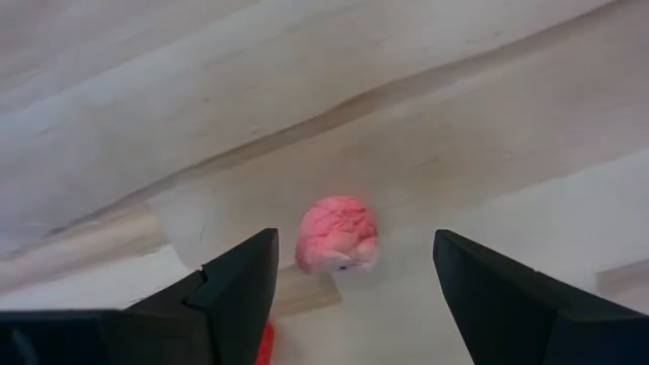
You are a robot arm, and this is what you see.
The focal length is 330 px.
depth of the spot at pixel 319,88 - 4.4in
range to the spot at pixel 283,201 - 5.0in
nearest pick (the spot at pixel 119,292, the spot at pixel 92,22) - the spot at pixel 92,22
